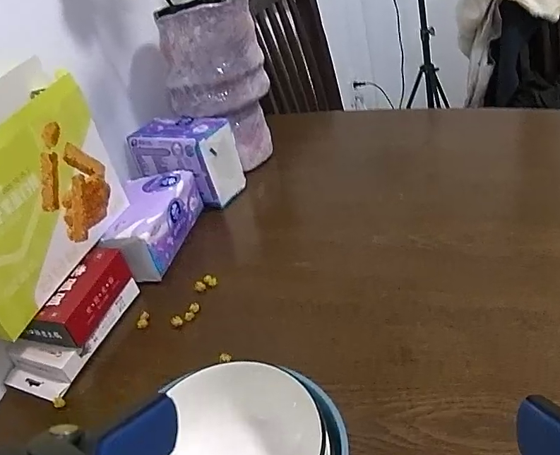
(1) How far is the point at column 281, row 144 away from the point at column 383, row 33, in cm?
Solution: Approximately 119.8 cm
(2) Can you estimate how far the point at column 138, row 15 is from the point at column 468, row 193, in cm?
Solution: Approximately 50.7 cm
(3) Which has more distance from the camera: the point at column 289, row 451 or the point at column 461, row 272?
Solution: The point at column 461, row 272
(4) Is the point at column 468, row 193 less than 30 cm away from where the picture was taken?
Solution: No
(5) Which is the more faraway one, the point at column 349, row 69 or the point at column 281, row 144?
Solution: The point at column 349, row 69
